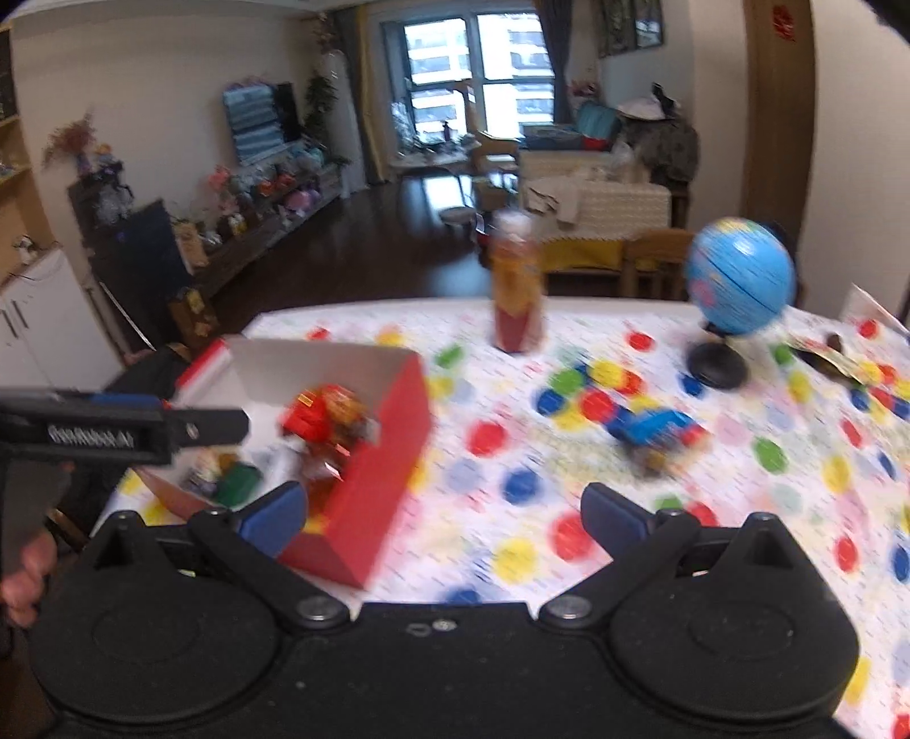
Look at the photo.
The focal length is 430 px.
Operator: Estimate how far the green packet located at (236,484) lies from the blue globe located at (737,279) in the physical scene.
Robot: Roughly 59.1 cm
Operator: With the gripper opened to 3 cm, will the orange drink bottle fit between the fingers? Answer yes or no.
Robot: No
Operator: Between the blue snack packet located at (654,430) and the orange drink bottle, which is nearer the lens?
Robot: The blue snack packet
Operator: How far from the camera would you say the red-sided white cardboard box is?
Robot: Roughly 36.8 cm
